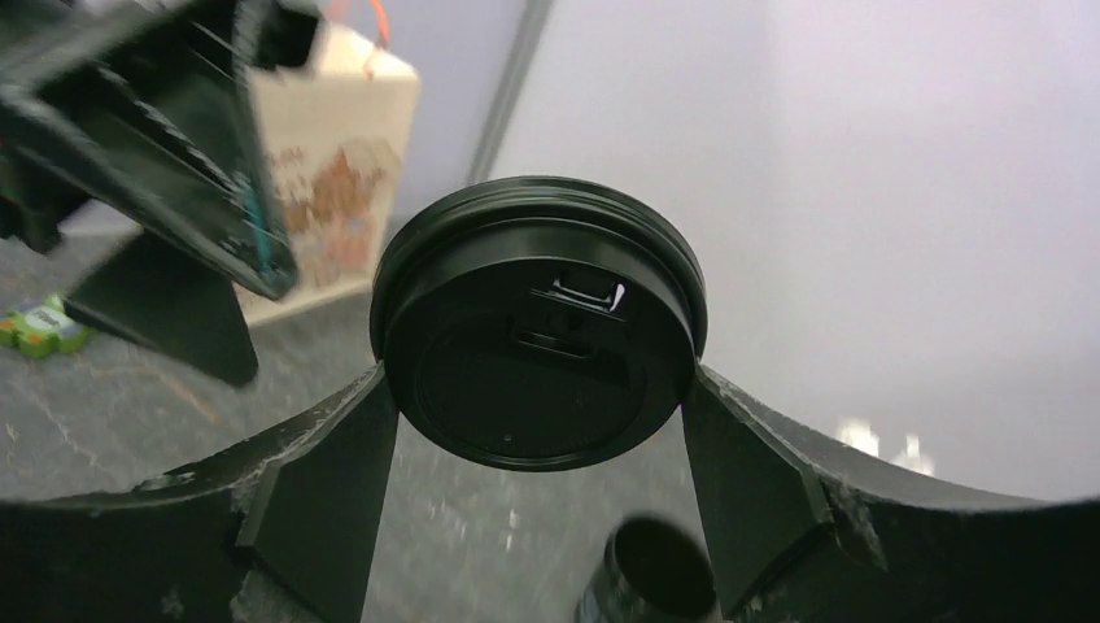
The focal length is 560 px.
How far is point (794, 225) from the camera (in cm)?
68.4
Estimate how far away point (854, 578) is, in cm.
6.6
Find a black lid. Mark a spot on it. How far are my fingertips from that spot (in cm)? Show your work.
Where the fingertips would meet: pixel (541, 376), depth ≈ 15.0 cm
Black lid: pixel (540, 310), depth ≈ 12.3 cm
Forward = object depth − fingertip depth = 12.3 − 15.0 = -2.7 cm
Right of the fingertips ≈ 0.0 cm
Down from the fingertips ≈ -1.7 cm
Distance = √(forward² + right² + down²) = √((-2.7)² + 0.0² + (-1.7)²) = 3.2 cm
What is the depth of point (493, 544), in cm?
49.0
